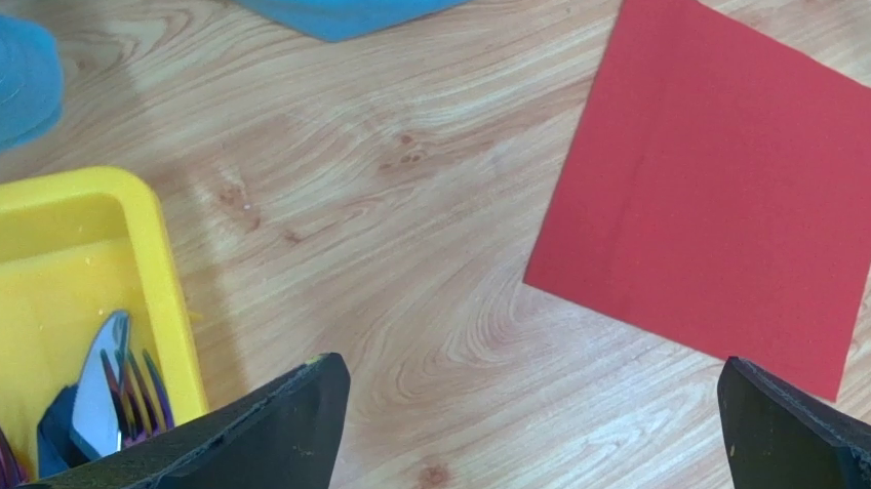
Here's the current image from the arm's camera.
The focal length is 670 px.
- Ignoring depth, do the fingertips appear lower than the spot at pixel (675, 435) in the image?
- No.
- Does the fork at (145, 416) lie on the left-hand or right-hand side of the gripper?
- Left.
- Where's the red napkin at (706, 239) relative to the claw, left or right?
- Right.
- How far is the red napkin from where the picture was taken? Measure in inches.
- Approximately 15.3 inches.
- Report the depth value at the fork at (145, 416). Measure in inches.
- Approximately 11.8 inches.
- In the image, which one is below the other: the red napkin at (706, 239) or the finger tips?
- The finger tips.
